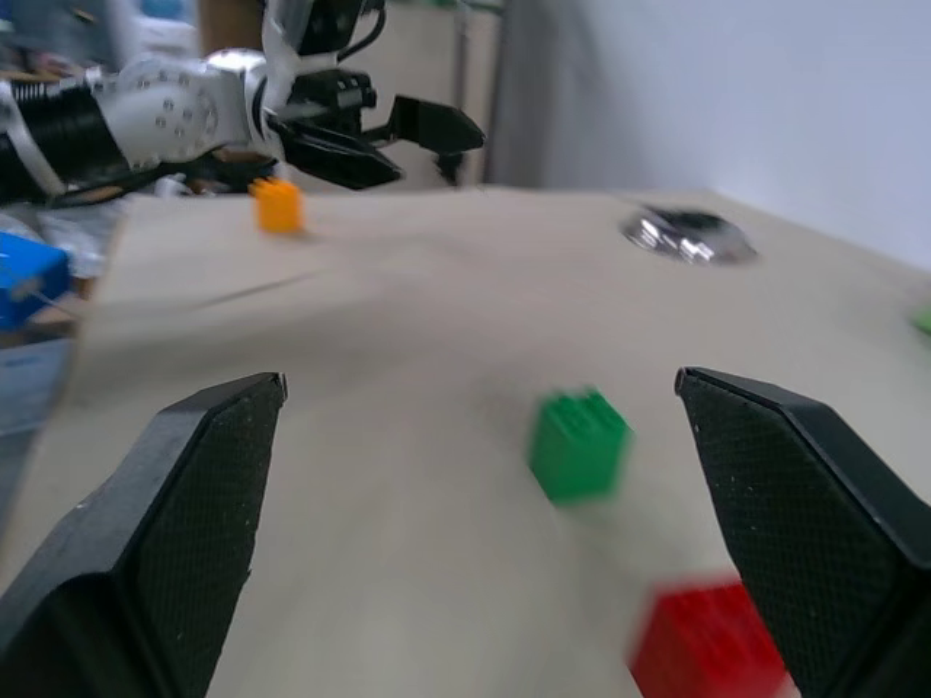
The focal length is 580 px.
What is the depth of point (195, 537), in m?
0.068
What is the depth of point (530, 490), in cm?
26.7
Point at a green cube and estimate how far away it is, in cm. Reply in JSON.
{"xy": [579, 439], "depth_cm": 25.3}
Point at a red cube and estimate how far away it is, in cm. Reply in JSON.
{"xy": [706, 643], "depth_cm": 16.5}
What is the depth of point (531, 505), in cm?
26.0
